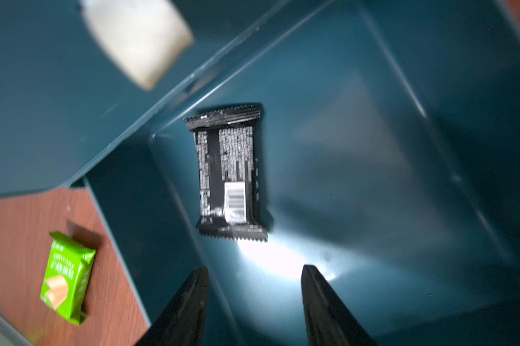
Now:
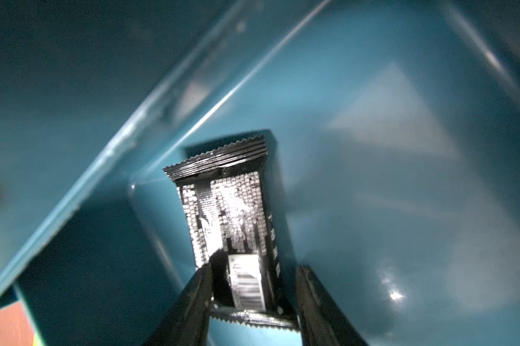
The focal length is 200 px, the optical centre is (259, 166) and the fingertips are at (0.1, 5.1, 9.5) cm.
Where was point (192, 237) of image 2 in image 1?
[200, 168]
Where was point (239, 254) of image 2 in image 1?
[232, 182]
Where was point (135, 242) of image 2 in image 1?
[152, 179]
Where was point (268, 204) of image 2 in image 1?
[256, 151]
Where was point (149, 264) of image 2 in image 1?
[162, 196]
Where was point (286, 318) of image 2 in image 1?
[260, 228]
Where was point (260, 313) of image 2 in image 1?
[242, 225]
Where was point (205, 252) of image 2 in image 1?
[207, 179]
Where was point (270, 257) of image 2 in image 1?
[253, 186]
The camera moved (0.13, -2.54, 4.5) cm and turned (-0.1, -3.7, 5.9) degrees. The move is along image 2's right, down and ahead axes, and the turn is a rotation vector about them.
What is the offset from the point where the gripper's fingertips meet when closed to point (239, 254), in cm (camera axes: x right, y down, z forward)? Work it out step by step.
Match in image 1: (232, 182)
Lens distortion: small
Without the rotation = (232, 182) rotated by (0.1, 3.7, -5.9) degrees = (247, 184)
Shift in y = 184 - 254 = -70 px
Pixels from centre = 184 - 166 = 18 px
Depth = (focal length · move down - pixels from centre · move ahead) / shift = (200 · (-2.54) - 18 · 4.5) / (-70) = (-508 - 81) / (-70) = -589 / (-70) = 8.4 cm
Right of the camera ≈ -0.8 cm
Down from the camera ≈ 3.4 cm
Offset = (right, down, depth) - fingertips = (-0.8, 3.4, 8.4) - (0.1, 5.1, 9.5) = (-0.9, -1.7, -1.1) cm
Between the fingers? no
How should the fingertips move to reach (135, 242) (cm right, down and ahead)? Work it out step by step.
Match in image 1: (152, 179)
Lens distortion: small
Without the rotation = (152, 179) rotated by (0.1, 3.7, -5.9) degrees = (170, 188)
Shift in y = 188 - 242 = -54 px
Pixels from centre = 188 - 166 = 22 px
Depth = (focal length · move down - pixels from centre · move ahead) / shift = (200 · (-2.54) - 22 · 4.5) / (-54) = (-508 - 99) / (-54) = -607 / (-54) = 11.2 cm
Right of the camera ≈ -6.9 cm
Down from the camera ≈ 4.0 cm
Offset = (right, down, depth) - fingertips = (-6.9, 4.0, 11.2) - (0.1, 5.1, 9.5) = (-7.0, -1.1, 1.7) cm
Between the fingers? no
